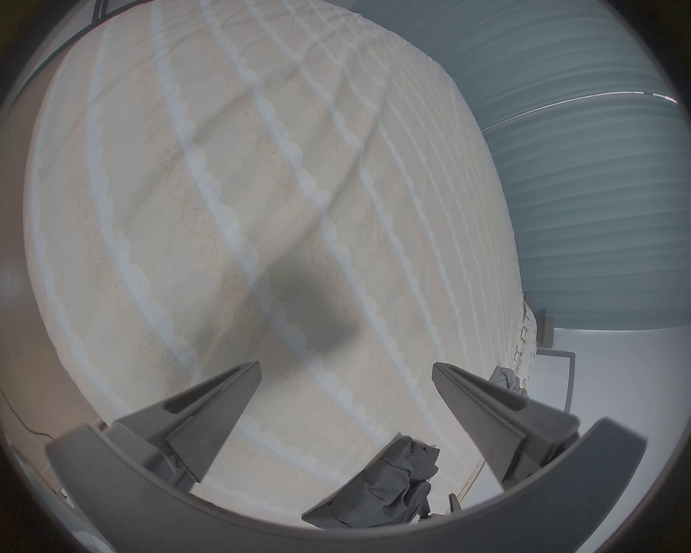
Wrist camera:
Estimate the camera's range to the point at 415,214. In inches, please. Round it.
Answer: 9
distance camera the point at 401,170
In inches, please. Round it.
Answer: 9
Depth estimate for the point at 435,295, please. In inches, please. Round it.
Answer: 10
